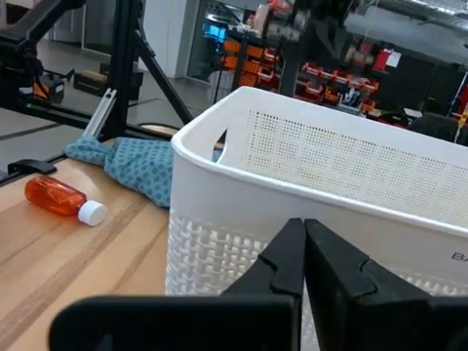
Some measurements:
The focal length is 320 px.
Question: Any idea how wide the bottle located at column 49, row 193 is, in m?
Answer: approximately 0.036 m

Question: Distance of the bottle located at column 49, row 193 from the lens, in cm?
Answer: approximately 39.9 cm

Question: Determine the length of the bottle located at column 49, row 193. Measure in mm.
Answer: approximately 107 mm

